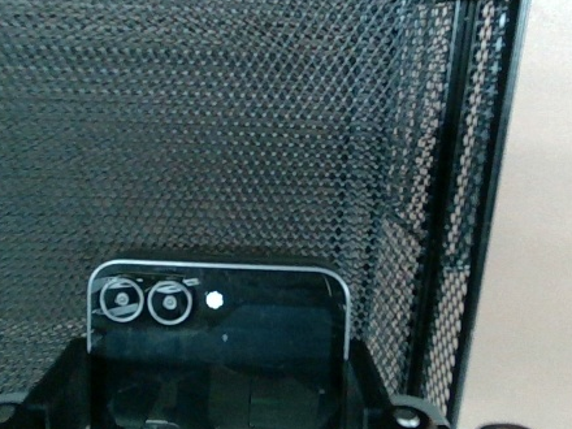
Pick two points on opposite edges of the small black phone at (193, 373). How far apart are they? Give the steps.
Actual size: about 6.8 cm
Edges: (91, 373), (345, 373)
Apparent size = 345 - 91 = 254 px
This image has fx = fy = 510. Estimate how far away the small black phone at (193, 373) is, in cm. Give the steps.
Depth = focal length * actual size / apparent size = 510 * 6.8 / 254 = 13.7 cm
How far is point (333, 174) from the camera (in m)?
0.28
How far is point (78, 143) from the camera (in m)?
0.27
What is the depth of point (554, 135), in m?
0.29
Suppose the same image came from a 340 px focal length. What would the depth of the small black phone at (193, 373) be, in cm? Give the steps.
Depth = focal length * actual size / apparent size = 340 * 6.8 / 254 = 9.1 cm
